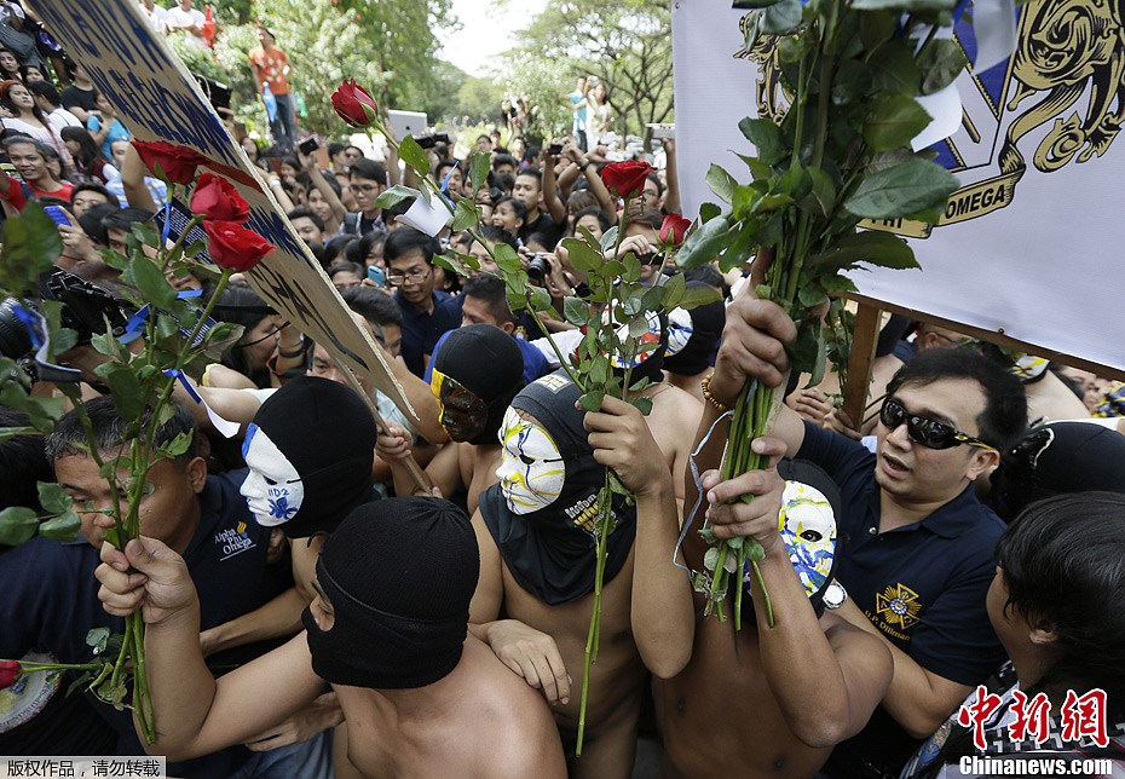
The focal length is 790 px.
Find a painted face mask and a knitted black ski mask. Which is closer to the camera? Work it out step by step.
Painted face mask: pixel (808, 534), depth: about 124.3 cm
Knitted black ski mask: pixel (553, 498), depth: about 145.0 cm
Comparison: 124.3 < 145.0
Closer to the camera: painted face mask
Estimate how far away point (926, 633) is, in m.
1.395
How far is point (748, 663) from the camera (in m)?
1.315
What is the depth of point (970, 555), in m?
1.432
